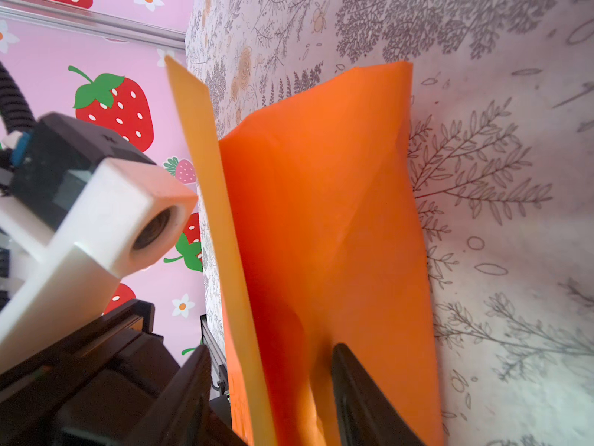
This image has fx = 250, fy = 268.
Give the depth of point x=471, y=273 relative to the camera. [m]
0.124 m
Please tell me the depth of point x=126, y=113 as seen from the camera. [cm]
59.5 cm
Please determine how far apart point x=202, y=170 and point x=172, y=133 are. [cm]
70.2 cm
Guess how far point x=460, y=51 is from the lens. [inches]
4.7 in
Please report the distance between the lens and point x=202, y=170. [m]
0.072 m
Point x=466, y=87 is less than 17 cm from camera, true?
yep
